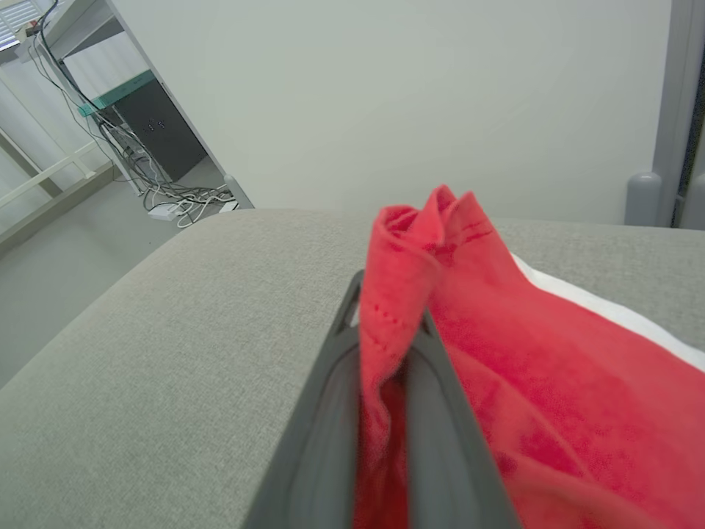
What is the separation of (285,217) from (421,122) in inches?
11.15

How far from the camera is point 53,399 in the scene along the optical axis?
348mm

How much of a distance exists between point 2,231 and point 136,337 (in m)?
2.625

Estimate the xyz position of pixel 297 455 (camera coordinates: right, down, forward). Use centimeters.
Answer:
(-0.9, 3.1, 6.0)

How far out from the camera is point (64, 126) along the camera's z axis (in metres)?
2.306

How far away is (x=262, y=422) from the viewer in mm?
233

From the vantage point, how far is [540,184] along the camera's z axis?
0.535 m

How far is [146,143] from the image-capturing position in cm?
185.0

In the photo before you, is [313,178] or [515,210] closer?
[515,210]

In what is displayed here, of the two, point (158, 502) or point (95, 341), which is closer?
point (158, 502)

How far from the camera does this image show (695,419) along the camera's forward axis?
0.128 metres

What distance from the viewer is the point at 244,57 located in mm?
705

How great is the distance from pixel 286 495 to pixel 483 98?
1.818 ft

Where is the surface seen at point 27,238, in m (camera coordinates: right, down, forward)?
(-1.922, -0.156, 2.260)

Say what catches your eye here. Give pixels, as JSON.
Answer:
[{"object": "red fabric", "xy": [507, 383]}]

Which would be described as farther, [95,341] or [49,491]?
[95,341]

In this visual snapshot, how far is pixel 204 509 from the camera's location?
20.7 centimetres

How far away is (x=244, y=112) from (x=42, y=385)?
2.142ft
